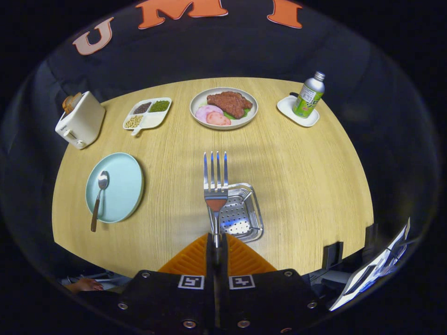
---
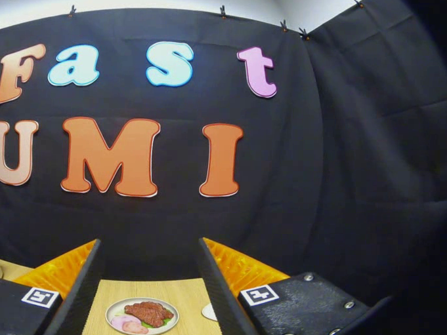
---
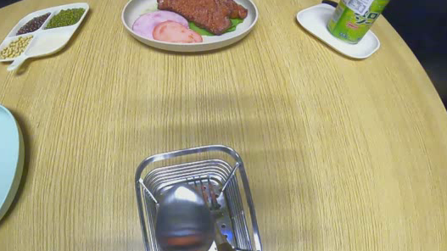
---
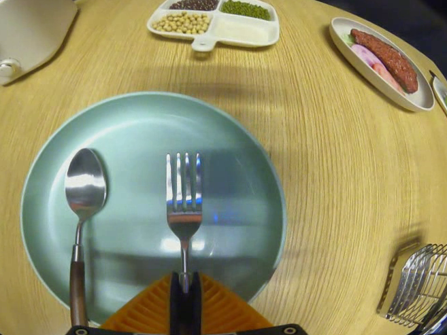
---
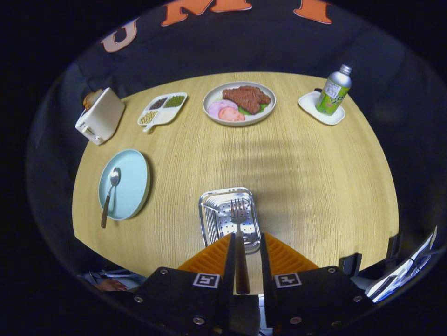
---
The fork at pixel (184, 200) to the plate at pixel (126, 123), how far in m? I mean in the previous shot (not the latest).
0.094 meters
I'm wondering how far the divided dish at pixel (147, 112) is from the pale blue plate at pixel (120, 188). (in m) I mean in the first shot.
0.308 meters
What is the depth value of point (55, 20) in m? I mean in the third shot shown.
0.419 meters
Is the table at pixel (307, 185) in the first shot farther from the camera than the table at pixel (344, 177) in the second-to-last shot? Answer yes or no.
Yes
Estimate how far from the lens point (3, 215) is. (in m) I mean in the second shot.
0.547 meters
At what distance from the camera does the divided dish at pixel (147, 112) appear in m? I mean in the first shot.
0.453 meters
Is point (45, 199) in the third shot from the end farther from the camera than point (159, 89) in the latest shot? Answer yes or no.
No
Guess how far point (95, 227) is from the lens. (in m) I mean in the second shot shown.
0.686 meters
